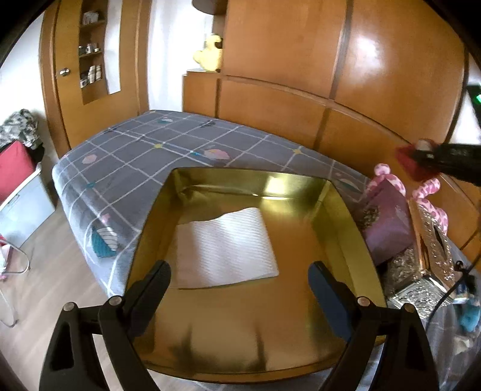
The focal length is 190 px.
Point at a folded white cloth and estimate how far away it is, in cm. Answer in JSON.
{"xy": [225, 247], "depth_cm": 23.5}
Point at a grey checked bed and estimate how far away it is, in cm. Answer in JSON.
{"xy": [134, 145], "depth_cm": 44.4}
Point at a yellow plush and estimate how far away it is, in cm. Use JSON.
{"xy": [210, 53], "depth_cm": 52.1}
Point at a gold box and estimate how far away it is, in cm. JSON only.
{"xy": [249, 172], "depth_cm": 30.1}
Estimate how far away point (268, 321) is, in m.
0.181
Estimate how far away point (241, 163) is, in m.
0.403
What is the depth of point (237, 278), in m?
0.208
